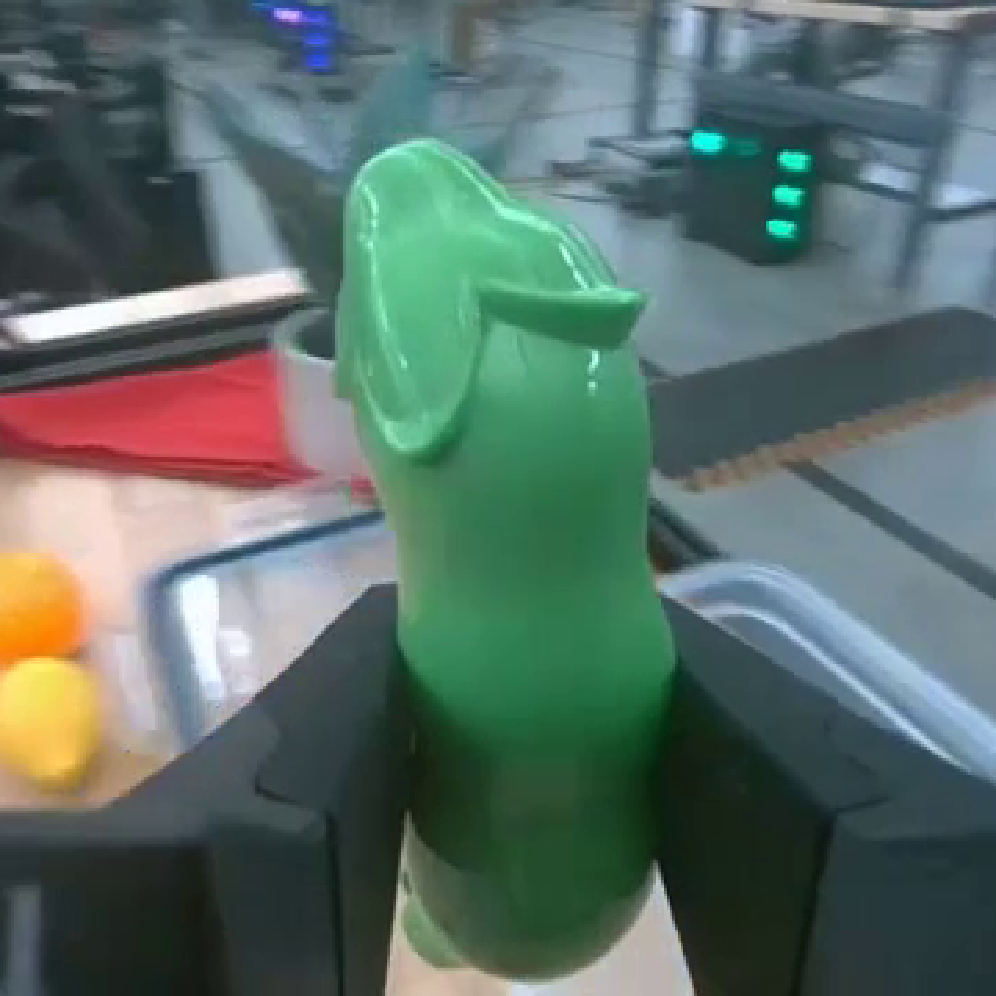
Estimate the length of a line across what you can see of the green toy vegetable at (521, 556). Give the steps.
True size ≈ 2.4 cm
Edge pixels: (398, 567), (646, 545)
Size in the image = √((646 - 398)² + (567 - 545)²) = 249 px
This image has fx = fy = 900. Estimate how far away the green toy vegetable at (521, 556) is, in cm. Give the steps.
Depth = focal length · true size / size in the image = 900 · 2.4 / 249 = 8.7 cm
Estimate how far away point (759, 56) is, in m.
3.475
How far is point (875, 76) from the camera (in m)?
3.033
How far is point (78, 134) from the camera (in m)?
0.369
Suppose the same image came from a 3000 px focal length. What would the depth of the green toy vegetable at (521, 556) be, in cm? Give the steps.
Depth = focal length · true size / size in the image = 3000 · 2.4 / 249 = 28.9 cm
